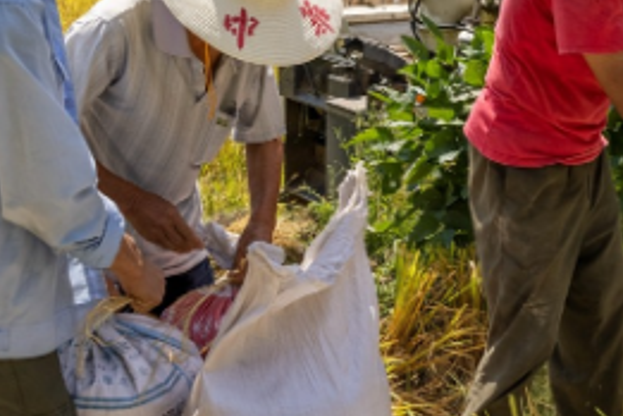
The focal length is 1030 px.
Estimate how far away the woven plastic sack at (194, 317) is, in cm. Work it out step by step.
Edges: (233, 282), (184, 335)
Actual size: about 15.6 cm
Size in the image = sqrt((233 - 184)^2 + (335 - 282)^2) = 72 px
Depth = focal length * actual size / size in the image = 1030 * 15.6 / 72 = 223.2 cm
